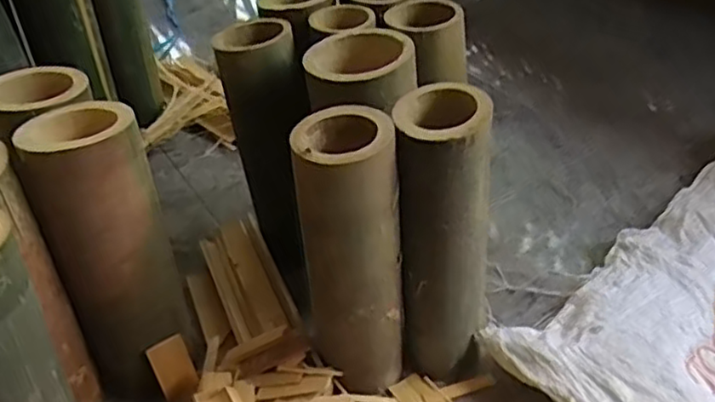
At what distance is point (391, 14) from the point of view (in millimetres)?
708

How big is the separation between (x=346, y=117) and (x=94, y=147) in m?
0.196

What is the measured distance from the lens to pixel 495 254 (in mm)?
807

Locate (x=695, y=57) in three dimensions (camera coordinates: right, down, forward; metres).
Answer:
(0.737, -0.312, 1.478)

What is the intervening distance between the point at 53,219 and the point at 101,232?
4.1 cm

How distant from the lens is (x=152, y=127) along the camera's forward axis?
39.77 inches

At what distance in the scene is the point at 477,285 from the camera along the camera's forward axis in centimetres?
61.8

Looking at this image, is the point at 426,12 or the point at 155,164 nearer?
the point at 426,12

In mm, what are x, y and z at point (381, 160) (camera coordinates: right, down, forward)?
(18, -30, 498)

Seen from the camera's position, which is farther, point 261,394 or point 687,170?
point 687,170

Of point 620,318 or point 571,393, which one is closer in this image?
point 571,393

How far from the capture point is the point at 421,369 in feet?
2.181

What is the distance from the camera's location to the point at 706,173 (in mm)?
871

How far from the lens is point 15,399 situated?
0.489m

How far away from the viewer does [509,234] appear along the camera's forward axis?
83.4 cm

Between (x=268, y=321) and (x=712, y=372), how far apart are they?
0.436 meters

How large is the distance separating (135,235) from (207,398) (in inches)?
6.13

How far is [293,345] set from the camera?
655mm

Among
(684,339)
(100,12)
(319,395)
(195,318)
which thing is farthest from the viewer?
(100,12)

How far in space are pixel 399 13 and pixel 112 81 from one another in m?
0.460

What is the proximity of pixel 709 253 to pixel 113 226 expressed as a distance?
2.072 ft

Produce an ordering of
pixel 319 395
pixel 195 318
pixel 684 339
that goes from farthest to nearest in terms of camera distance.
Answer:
1. pixel 195 318
2. pixel 684 339
3. pixel 319 395

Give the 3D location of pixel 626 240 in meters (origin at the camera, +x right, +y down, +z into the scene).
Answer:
(0.306, 0.045, 0.774)
